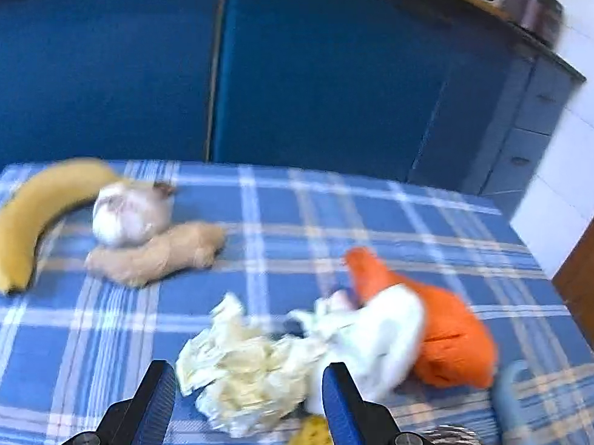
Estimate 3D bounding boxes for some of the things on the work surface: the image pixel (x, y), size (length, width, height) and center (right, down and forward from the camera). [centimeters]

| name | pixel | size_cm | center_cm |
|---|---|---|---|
| crumpled white paper | [248, 380] | [5.7, 5.3, 4.2] | [-2.5, 7.2, 15.6] |
| ginger root | [195, 244] | [8.9, 2.6, 2.2] | [-8.6, 2.2, 22.0] |

